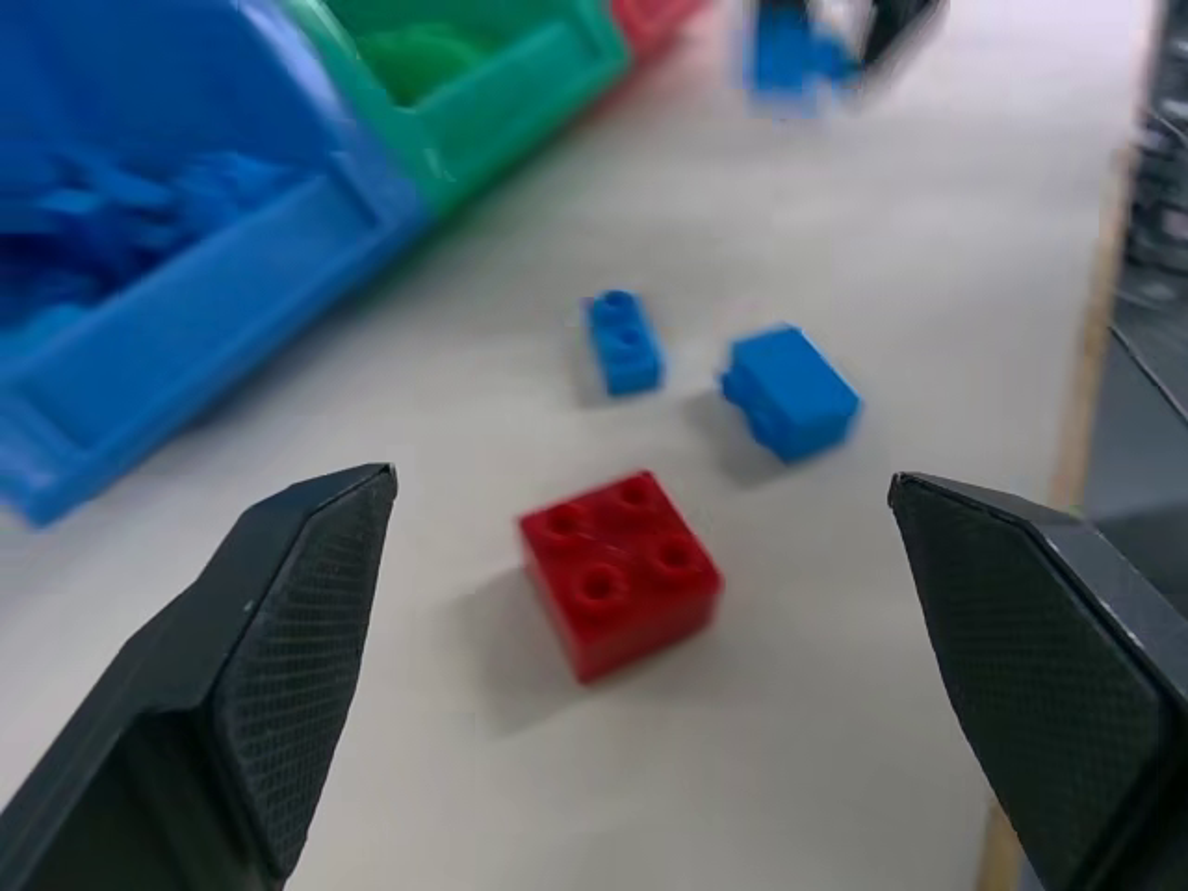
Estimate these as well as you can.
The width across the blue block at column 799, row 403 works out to 1.4 in.
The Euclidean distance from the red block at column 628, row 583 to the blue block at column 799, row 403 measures 2.7 in.
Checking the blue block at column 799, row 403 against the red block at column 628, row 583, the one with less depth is the red block.
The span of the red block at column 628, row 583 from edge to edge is 1.3 in.
